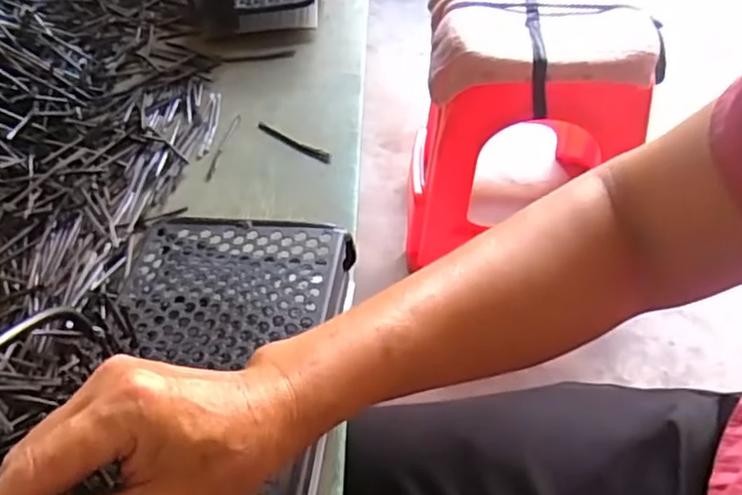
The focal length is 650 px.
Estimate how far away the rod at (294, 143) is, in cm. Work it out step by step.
Edge pixels: (258, 127), (331, 161)
Actual size ≈ 8.0 cm
Size in the image = √((331 − 258)² + (161 − 127)²) = 81 px
Depth = focal length × actual size / size in the image = 650 × 8.0 / 81 = 64.2 cm
